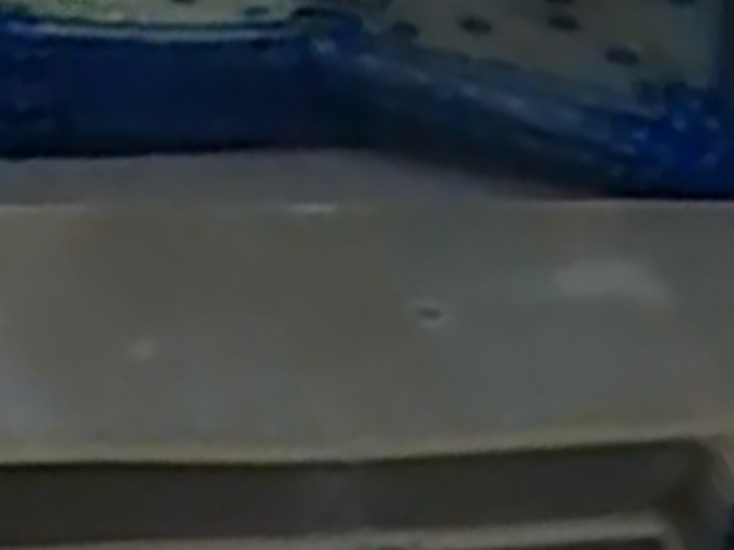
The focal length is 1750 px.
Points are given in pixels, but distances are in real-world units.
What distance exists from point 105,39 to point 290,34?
2.88 inches

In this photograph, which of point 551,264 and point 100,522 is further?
point 551,264

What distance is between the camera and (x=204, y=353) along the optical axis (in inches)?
18.37

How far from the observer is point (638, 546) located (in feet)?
1.56

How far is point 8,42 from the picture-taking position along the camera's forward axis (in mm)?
601

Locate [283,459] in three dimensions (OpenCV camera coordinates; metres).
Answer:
(-0.021, 0.046, 0.435)

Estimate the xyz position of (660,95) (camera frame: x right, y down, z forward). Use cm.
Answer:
(10.3, -6.3, 62.9)

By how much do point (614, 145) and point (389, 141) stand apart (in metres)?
0.08

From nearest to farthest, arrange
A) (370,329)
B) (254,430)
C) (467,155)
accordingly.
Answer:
1. (254,430)
2. (370,329)
3. (467,155)

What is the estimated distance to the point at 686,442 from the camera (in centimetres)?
45.8

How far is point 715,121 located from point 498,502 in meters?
0.22

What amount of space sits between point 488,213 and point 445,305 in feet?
0.15

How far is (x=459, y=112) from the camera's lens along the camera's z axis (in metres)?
0.61

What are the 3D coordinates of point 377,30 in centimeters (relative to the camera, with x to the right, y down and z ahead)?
(0.4, -9.0, 64.6)

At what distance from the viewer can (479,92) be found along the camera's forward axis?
0.61m

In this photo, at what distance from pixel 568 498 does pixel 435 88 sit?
0.19 m

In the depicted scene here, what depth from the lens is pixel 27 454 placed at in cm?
42.7

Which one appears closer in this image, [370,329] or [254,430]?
[254,430]

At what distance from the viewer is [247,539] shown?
0.45m

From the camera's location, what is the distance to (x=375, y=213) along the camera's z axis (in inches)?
20.93

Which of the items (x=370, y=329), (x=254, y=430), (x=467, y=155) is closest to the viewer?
(x=254, y=430)

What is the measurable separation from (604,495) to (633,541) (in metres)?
0.02

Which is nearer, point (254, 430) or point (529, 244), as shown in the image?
point (254, 430)
